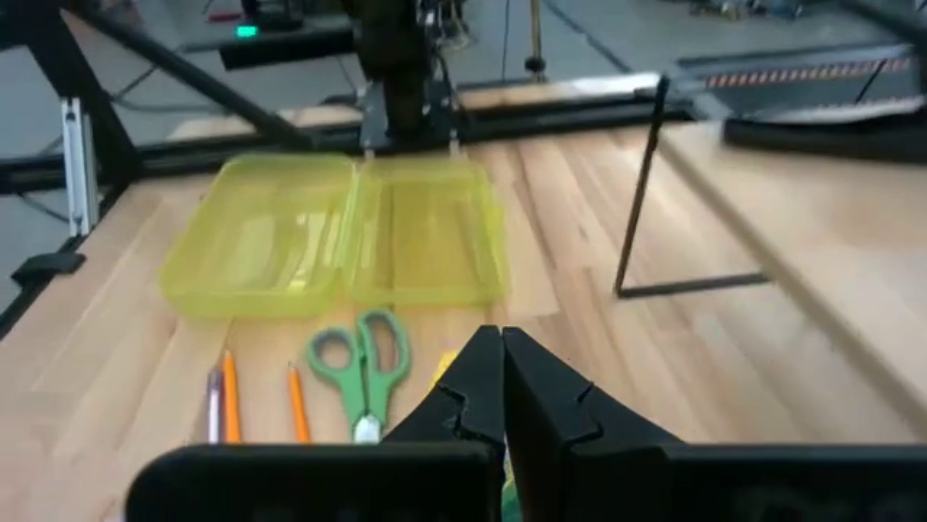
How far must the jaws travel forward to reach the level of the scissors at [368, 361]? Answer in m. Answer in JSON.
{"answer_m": 0.198}
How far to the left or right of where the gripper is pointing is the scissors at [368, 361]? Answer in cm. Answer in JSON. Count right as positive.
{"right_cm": -7.8}
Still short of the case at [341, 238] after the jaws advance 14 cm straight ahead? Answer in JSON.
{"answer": true}
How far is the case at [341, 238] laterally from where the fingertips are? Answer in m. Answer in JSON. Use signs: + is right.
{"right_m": -0.124}
